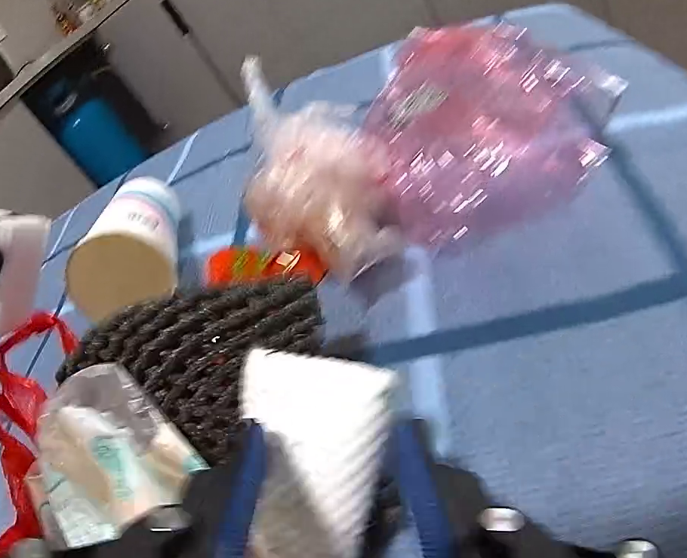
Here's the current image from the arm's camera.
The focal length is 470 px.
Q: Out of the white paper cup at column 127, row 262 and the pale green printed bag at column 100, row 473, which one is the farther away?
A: the white paper cup
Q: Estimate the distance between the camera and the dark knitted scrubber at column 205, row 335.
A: 13.9 cm
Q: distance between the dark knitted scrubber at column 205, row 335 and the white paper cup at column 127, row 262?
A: 12.5 cm
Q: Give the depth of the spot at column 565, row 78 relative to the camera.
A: 18.1 cm
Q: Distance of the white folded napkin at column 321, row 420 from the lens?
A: 11.7 cm
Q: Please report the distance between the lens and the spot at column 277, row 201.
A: 20.8 cm
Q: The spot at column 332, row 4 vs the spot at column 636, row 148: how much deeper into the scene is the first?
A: 91.6 cm
